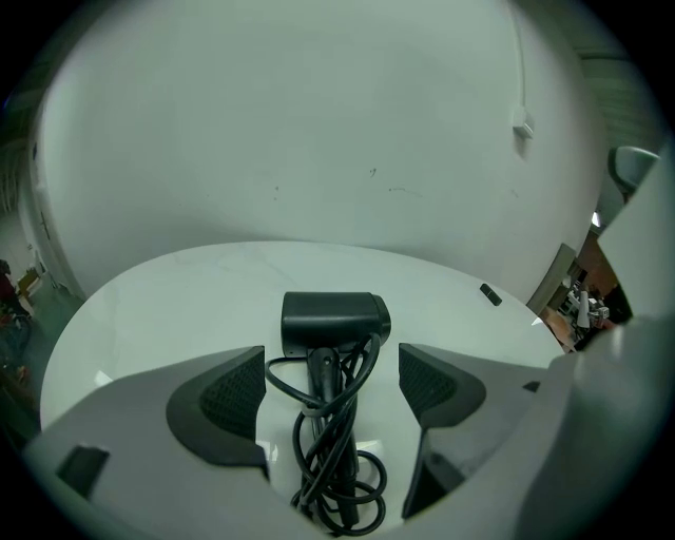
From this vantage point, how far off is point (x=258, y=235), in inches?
About 17 in

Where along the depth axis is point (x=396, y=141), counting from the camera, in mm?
About 327 mm

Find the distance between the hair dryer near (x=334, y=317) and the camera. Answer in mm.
About 168 mm

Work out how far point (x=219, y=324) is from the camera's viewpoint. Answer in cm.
About 21 cm

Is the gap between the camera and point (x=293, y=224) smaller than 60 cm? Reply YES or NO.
YES

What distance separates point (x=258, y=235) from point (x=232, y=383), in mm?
About 462 mm

